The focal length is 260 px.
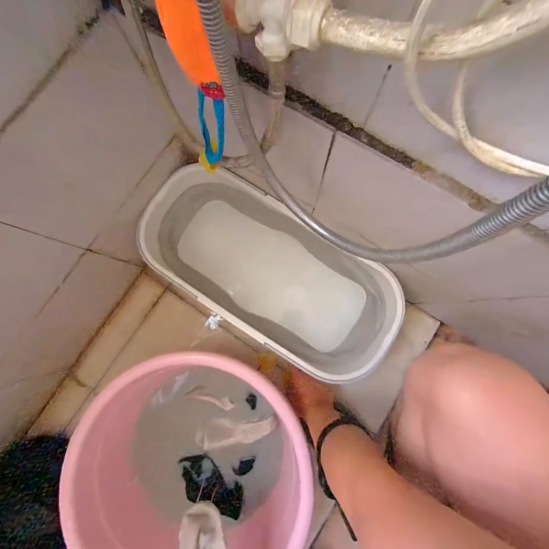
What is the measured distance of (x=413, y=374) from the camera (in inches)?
12.23

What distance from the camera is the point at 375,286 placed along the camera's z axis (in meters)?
0.545

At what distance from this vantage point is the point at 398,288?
0.493 meters

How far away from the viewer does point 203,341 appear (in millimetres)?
657

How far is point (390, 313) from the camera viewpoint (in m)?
0.519

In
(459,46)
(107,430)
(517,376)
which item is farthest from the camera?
(107,430)

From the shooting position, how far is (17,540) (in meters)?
0.529

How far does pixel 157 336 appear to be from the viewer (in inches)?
25.76

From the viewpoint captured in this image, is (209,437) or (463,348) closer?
(463,348)

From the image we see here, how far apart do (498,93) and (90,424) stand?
0.666m

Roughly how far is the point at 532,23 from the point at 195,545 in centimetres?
62.0

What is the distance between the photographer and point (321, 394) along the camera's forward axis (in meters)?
0.525

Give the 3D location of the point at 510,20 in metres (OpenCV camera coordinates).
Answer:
(0.104, -0.112, 0.115)

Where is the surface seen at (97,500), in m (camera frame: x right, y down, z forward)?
(-0.310, 0.397, 0.457)

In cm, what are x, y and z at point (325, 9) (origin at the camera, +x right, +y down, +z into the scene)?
(3.0, -15.5, 15.2)

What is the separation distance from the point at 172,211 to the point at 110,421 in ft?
1.395

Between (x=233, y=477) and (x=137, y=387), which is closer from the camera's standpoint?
(x=137, y=387)

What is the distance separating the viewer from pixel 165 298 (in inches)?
26.23

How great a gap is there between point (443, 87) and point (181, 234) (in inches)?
21.70

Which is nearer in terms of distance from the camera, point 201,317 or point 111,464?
point 111,464

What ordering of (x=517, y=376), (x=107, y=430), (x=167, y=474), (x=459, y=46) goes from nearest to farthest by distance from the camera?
1. (x=459, y=46)
2. (x=517, y=376)
3. (x=107, y=430)
4. (x=167, y=474)

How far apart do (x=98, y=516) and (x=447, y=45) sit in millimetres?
740

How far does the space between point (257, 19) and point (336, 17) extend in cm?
5.9
